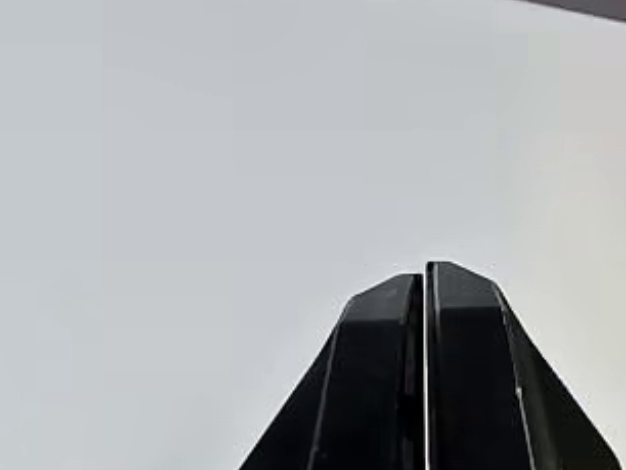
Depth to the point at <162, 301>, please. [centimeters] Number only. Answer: 24.0
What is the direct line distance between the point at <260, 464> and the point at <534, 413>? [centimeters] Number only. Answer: 2.9
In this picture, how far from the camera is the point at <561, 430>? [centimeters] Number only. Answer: 6.0
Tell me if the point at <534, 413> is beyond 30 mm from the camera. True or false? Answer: True
